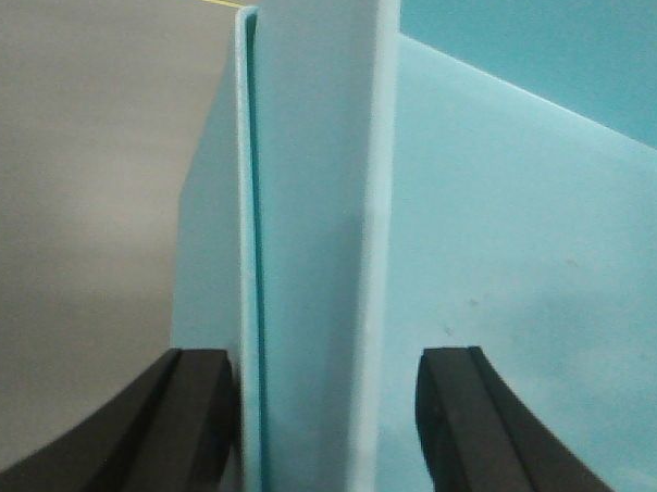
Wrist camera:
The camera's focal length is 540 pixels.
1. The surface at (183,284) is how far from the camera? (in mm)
259 millimetres
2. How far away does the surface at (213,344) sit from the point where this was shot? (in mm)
134 millimetres
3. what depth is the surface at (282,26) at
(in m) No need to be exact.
0.13 metres
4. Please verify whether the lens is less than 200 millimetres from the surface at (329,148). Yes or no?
yes
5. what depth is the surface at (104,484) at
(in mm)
69 millimetres
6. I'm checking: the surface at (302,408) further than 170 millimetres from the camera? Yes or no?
no
